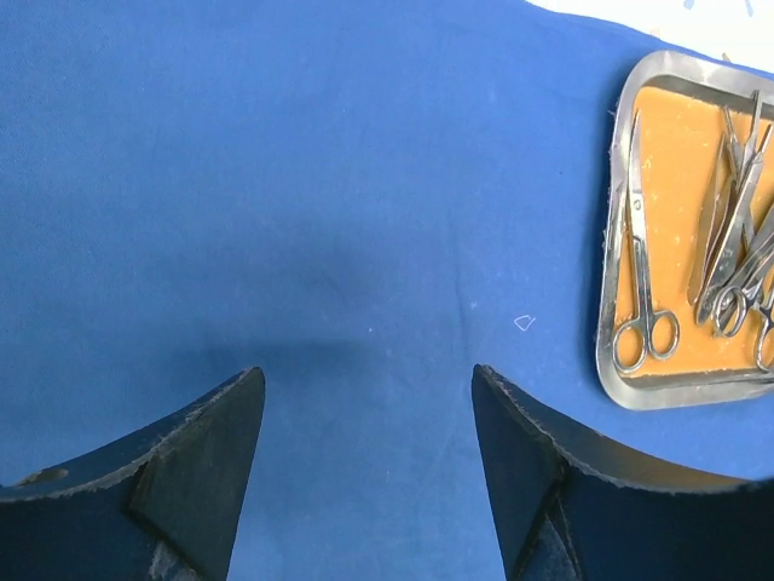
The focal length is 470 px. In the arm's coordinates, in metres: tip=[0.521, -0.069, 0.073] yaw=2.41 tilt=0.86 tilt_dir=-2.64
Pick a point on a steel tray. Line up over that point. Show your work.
Steel tray: at (716, 84)
Spot straight below the gripper: (330, 349)
Gap right in the image ~ 0.214 m
Gap up in the image ~ 0.136 m
Image right, in the arm's axes = (cos(yaw), sin(yaw)) = (cos(2.41), sin(2.41)) = (-0.744, 0.668)
Image up, in the arm's axes = (-sin(yaw), cos(yaw)) = (-0.668, -0.744)
Move = gap right * image right + gap up * image up = 0.214 * (-0.744, 0.668) + 0.136 * (-0.668, -0.744) = (-0.250, 0.042) m
Goal = tip + move = (0.521, -0.069) + (-0.250, 0.042) = (0.271, -0.027) m
Distance to move = sqrt((-0.250)**2 + 0.042**2) = 0.254 m
Lined up before the move (within 0.02 m)? 0.254 >= 0.02, so no
